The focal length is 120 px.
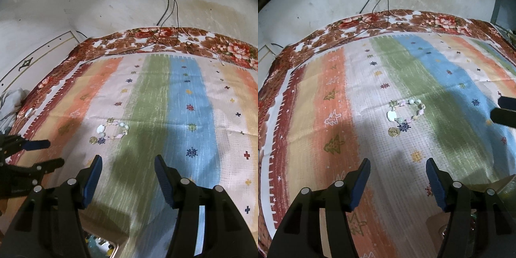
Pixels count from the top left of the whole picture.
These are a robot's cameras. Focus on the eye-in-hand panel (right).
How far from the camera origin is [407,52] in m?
0.359

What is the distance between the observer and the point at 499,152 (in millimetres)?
166

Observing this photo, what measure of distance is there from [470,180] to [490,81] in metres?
0.342

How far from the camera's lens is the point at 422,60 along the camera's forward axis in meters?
0.326

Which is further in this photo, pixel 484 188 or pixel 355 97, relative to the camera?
pixel 355 97

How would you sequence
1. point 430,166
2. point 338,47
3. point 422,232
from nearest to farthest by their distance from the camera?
1. point 430,166
2. point 422,232
3. point 338,47

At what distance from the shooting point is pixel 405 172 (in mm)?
178

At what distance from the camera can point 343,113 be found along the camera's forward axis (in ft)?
0.803

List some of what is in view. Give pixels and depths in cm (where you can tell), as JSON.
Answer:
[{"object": "pale bead bracelet", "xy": [406, 114]}, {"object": "striped cloth", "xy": [356, 99], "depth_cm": 26.1}, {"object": "open jewelry box", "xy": [515, 190]}]

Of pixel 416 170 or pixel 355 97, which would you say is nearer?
pixel 416 170

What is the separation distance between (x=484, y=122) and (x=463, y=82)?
130 mm

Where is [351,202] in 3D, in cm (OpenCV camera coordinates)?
(-2.3, 4.6, 6.4)

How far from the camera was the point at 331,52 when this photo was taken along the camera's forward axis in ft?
1.368

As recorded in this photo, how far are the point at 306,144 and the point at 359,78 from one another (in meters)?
0.209

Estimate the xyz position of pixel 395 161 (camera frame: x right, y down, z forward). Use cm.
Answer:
(1.3, 5.1, 18.9)

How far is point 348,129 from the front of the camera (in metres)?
0.225

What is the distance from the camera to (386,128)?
21.9 cm

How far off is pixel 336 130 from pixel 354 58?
0.915 feet
